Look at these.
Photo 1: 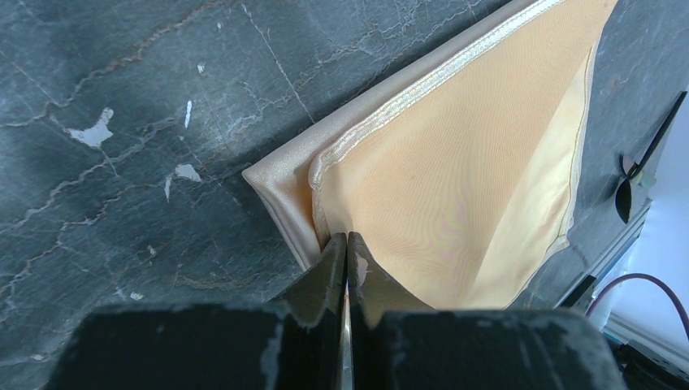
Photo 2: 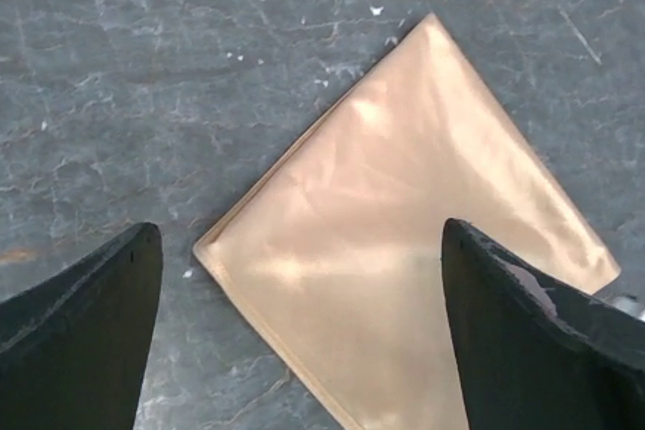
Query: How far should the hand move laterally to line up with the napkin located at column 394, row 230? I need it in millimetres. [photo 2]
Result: 61 to the right
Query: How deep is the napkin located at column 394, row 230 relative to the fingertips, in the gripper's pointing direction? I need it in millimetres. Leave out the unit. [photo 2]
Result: 148
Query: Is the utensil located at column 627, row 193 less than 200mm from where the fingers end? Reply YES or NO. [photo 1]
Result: NO.
